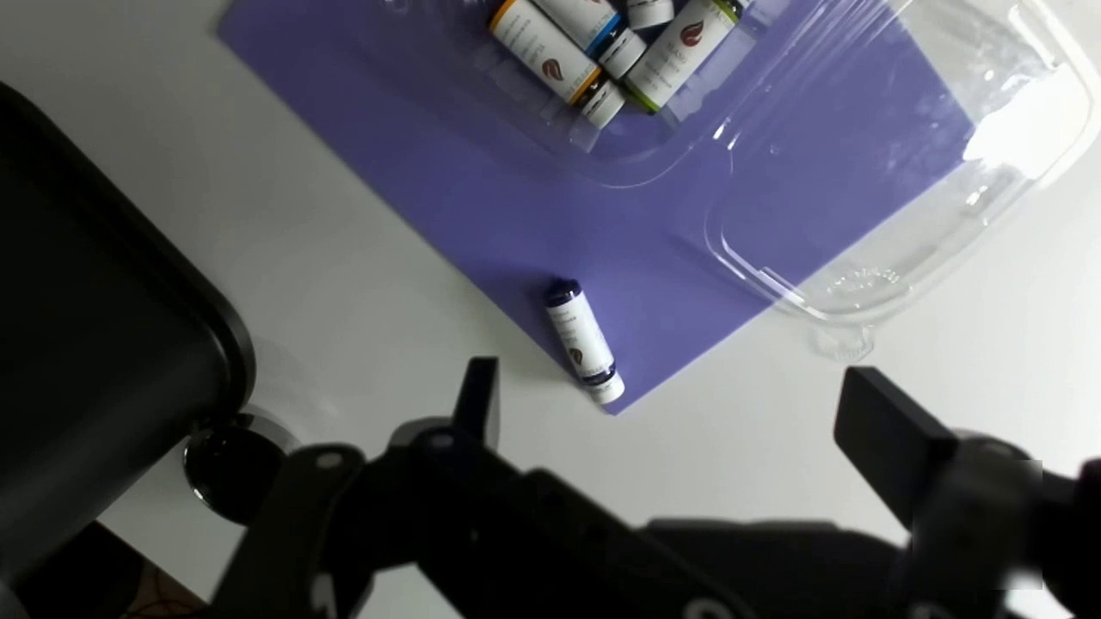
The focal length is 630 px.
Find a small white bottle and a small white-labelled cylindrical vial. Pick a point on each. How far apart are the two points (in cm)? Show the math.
Small white bottle: at (521, 27), depth ≈ 30.6 cm
Small white-labelled cylindrical vial: at (568, 303), depth ≈ 36.6 cm
Difference across the image ≈ 13.6 cm
Depth difference = 36.6 - 30.6 = 6.0 cm
Straight-line distance = sqrt(difference across the image^2 + depth difference^2) = sqrt(13.6^2 + 6.0^2) = 14.9 cm
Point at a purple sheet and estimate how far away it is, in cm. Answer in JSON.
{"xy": [525, 224], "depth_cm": 37.1}
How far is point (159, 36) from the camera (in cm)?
35.4
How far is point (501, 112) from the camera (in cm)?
34.5
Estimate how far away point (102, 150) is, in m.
0.387
